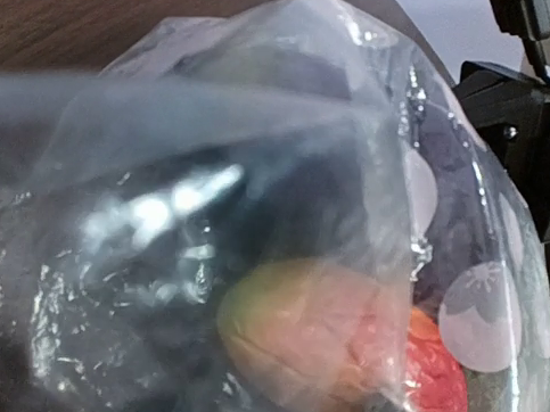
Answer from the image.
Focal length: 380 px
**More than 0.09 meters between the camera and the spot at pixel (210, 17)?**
Yes.

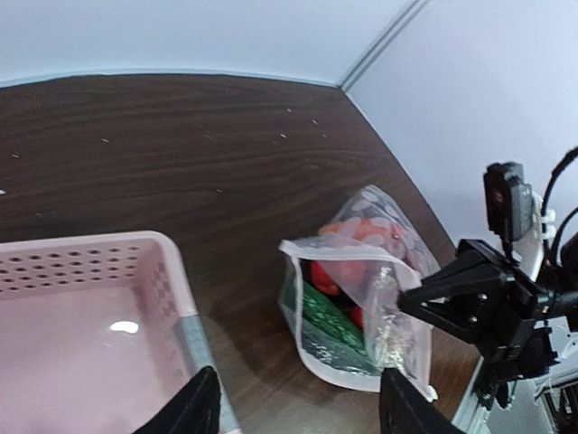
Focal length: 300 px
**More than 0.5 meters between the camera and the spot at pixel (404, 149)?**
Yes.

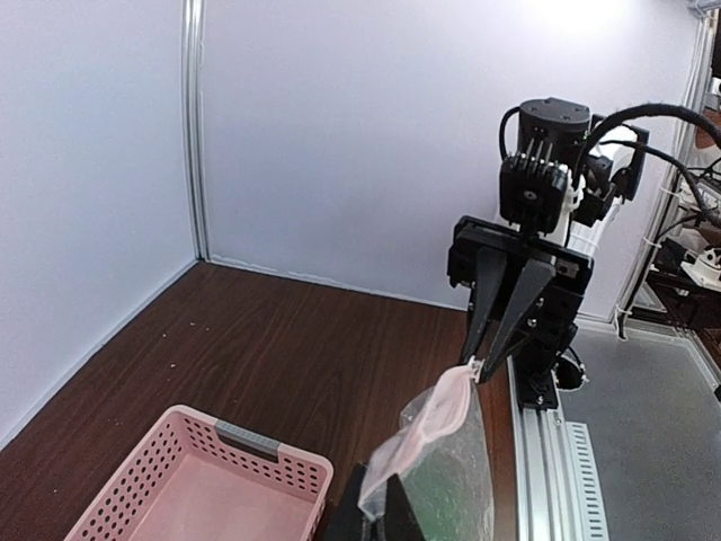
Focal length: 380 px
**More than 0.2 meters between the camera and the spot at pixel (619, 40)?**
Yes.

